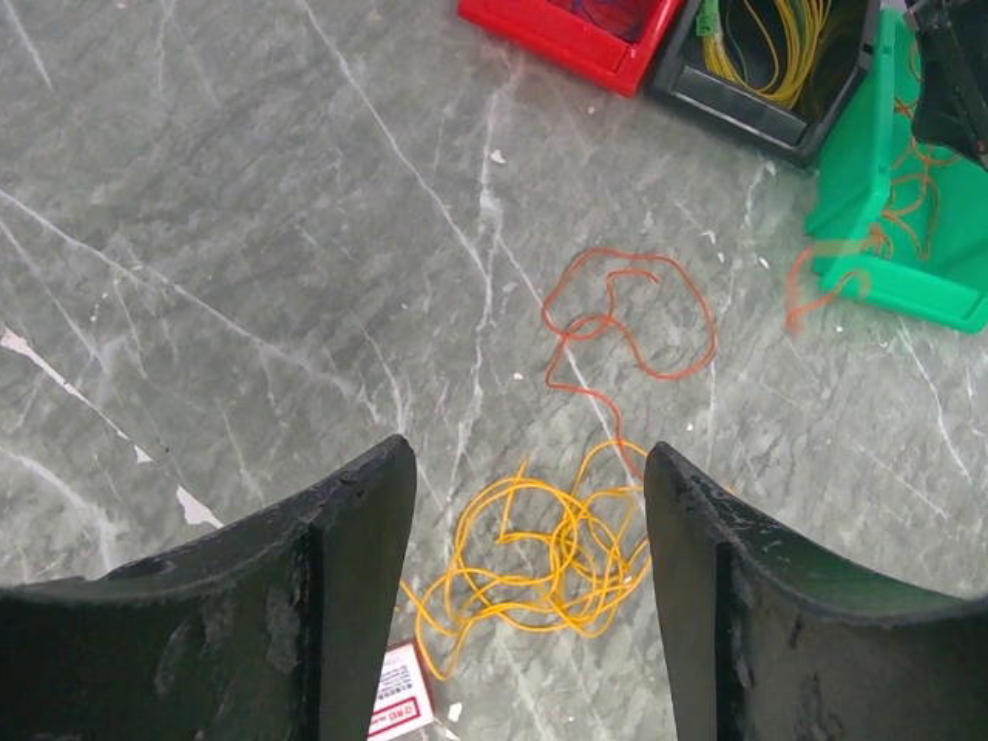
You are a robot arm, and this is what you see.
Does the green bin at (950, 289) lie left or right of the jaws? Right.
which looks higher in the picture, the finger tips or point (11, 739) The finger tips.
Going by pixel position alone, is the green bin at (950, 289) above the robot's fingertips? Yes.
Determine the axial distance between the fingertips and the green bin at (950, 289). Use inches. 9.0 inches.
